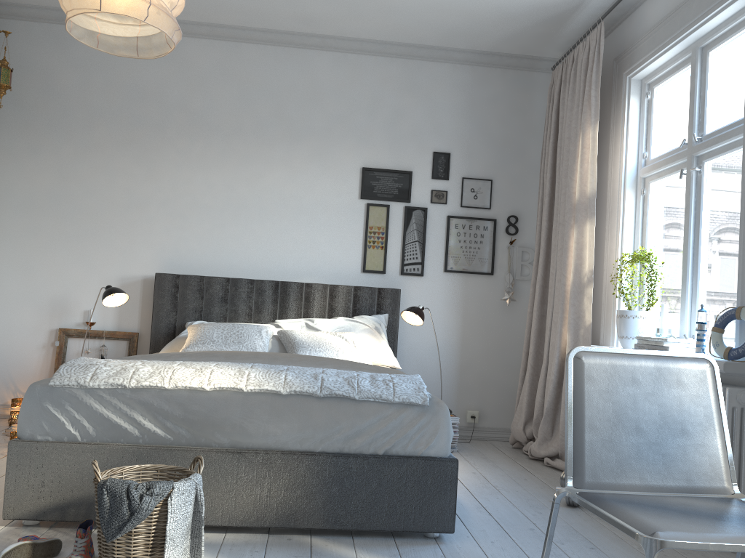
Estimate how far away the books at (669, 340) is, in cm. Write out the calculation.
Opposite edges: (637, 340), (694, 341)
True size ≈ 27.8 cm
Size in the image = √((694 - 637)² + (341 - 340)²) = 57 px
Focal length ≈ 650 px
Distance from the camera = focal length · true size / size in the image = 650 · 27.8 / 57 = 317.0 cm
